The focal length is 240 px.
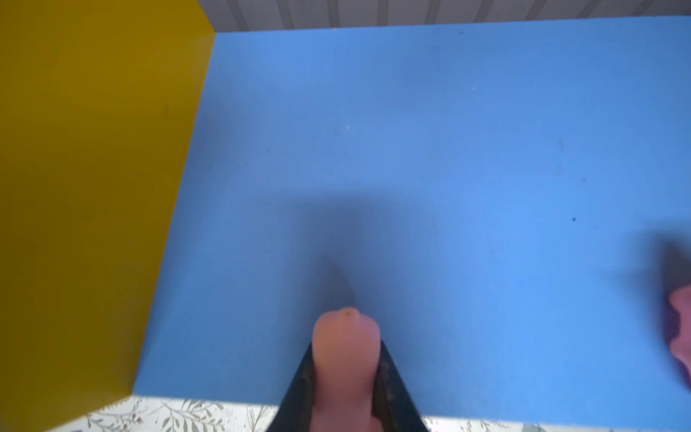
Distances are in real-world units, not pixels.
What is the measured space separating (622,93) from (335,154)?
0.16 m

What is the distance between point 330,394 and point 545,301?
0.10m

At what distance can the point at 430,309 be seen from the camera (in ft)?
0.36

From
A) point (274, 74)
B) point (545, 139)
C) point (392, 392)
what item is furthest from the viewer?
point (274, 74)

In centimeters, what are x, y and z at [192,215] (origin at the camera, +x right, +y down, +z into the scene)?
(-8.2, 0.0, 12.9)

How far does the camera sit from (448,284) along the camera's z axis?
0.365 ft

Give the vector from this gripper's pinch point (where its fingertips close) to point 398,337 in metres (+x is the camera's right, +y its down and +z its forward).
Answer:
(0.024, -0.001, 0.013)

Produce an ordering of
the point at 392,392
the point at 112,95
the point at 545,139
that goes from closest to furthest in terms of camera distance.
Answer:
the point at 392,392 → the point at 112,95 → the point at 545,139

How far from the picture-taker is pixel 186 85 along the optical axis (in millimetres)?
139

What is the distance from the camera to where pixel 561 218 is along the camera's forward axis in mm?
116

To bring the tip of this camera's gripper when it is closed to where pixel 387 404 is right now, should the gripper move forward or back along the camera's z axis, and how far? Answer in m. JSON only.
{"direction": "back", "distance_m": 0.029}

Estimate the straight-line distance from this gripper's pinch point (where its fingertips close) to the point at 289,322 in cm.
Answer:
3.1

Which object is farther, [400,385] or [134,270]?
[134,270]

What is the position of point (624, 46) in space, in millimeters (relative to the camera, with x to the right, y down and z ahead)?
(162, -92, 141)

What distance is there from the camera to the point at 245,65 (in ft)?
0.51

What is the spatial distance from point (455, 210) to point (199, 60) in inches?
6.72

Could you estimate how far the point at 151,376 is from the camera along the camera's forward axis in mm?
109

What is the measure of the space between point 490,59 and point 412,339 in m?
0.15

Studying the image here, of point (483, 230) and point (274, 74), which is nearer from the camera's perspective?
point (483, 230)

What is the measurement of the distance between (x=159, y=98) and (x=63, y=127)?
0.155 feet

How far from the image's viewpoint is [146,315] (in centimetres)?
11.5

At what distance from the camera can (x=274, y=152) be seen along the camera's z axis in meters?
0.14

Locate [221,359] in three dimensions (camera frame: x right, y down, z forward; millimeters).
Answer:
(-56, 60, 109)

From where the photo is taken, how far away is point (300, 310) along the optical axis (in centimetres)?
11.2

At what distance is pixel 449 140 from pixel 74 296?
17.2 centimetres

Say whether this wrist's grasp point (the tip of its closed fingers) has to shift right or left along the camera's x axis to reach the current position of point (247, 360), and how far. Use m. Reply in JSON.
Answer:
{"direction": "left", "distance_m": 0.043}

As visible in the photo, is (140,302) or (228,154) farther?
(228,154)
